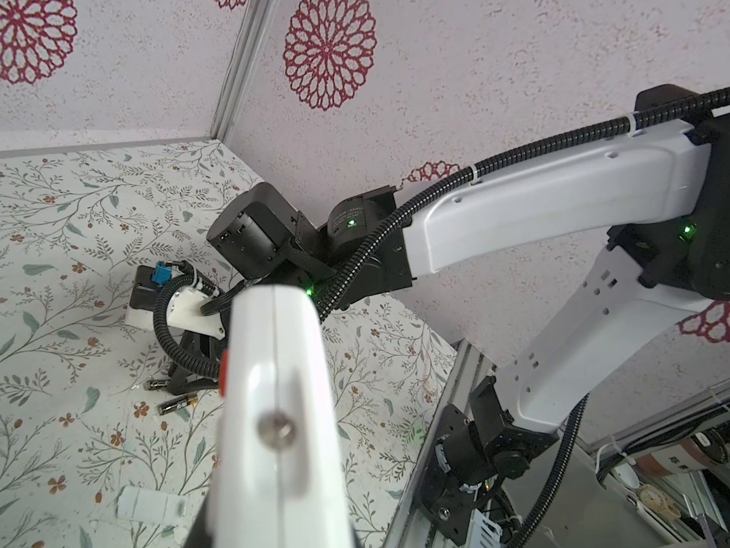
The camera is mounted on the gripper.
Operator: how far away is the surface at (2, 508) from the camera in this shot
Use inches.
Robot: 8.7
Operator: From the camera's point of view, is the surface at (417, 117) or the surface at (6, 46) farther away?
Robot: surface at (417, 117)
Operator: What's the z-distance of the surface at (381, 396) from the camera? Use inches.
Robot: 22.3
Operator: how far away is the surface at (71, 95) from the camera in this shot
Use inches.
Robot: 20.6
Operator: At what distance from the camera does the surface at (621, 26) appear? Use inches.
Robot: 24.2
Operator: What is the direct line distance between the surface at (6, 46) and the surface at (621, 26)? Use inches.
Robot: 33.6
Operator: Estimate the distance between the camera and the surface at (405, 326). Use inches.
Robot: 29.1
